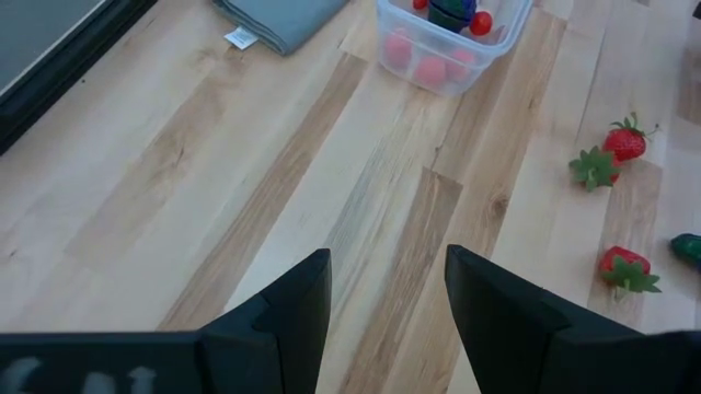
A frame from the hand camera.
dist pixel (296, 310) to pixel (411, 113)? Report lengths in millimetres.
Approximately 303 mm.
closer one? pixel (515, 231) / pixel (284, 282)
Going with pixel (284, 282).
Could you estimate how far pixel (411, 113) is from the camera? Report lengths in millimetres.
Roughly 344 mm.
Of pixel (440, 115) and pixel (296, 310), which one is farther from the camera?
Pixel (440, 115), I'd say.
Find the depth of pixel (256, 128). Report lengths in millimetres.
Looks like 321 mm.
